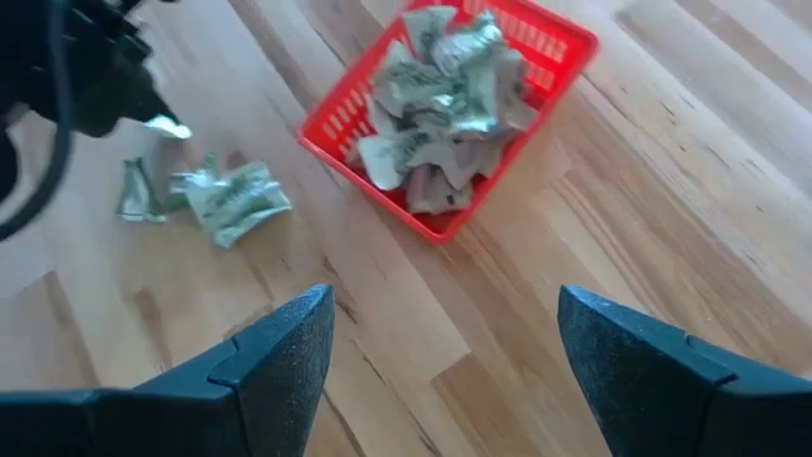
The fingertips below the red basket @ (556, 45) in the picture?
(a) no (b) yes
(b)
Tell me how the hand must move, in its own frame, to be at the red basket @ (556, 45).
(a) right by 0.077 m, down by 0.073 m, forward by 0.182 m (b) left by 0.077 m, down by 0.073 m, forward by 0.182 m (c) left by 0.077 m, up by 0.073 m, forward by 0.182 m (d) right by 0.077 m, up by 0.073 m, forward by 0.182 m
(d)
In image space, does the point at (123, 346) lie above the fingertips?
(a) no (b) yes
(a)
